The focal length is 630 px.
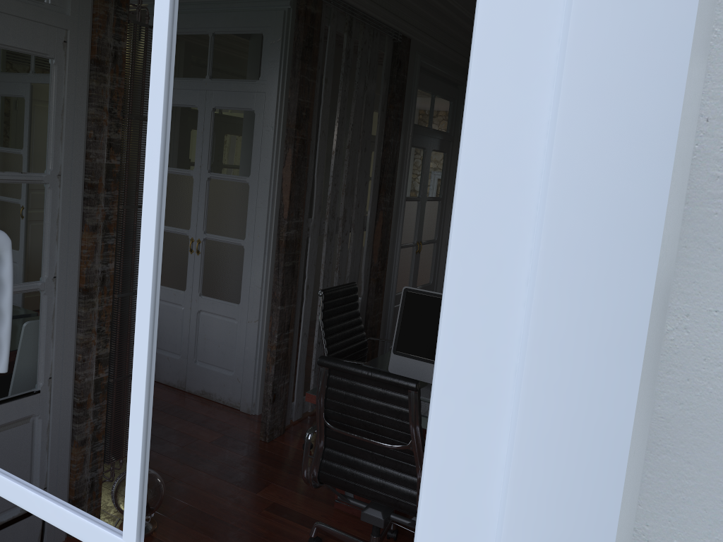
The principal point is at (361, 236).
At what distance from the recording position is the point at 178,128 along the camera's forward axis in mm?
4502

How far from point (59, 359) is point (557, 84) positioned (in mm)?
2721

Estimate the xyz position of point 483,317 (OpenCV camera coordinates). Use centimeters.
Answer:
(7, 5, 37)

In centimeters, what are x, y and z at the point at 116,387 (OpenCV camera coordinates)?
(-112, 69, 285)

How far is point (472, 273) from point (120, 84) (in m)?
2.63

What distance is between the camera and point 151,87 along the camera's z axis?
20.4 inches

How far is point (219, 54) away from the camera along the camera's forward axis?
4.29 metres

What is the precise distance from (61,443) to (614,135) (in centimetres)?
291

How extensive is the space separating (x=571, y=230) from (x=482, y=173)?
6 cm

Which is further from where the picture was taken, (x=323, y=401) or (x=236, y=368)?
(x=236, y=368)

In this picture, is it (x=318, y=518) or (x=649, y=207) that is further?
(x=318, y=518)

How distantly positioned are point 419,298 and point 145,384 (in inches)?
97.2

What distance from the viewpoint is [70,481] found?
109 inches

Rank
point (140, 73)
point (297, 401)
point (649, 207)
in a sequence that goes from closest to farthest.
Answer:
1. point (649, 207)
2. point (140, 73)
3. point (297, 401)

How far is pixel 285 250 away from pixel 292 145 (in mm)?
630

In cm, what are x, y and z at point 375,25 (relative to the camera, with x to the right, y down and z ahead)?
(10, -146, 434)

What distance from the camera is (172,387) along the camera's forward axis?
15.2ft

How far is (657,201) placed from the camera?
0.31m

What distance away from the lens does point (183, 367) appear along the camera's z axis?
4.58 m

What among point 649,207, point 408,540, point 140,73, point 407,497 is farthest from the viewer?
point 408,540

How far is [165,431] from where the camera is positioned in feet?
12.8

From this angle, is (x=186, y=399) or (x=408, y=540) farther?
(x=186, y=399)

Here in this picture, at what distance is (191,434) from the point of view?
391 centimetres
